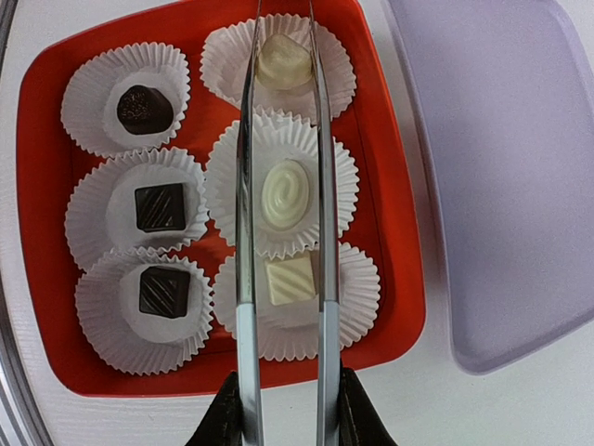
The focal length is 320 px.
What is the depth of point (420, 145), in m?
0.184
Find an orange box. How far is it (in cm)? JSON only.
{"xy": [52, 164], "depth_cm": 14.9}
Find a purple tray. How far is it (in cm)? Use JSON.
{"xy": [502, 83], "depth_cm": 18.8}
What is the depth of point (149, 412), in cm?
17.6
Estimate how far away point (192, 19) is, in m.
0.139
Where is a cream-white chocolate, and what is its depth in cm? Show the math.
Location: (285, 190)
Endpoints: (282, 230), (288, 159)
Size in the image = sqrt((288 - 282)^2 + (230 - 159)^2) = 71 px
Real size ≈ 3.8 cm
Distance from the camera = focal length * real size / size in the image = 320 * 3.8 / 71 = 17.1 cm
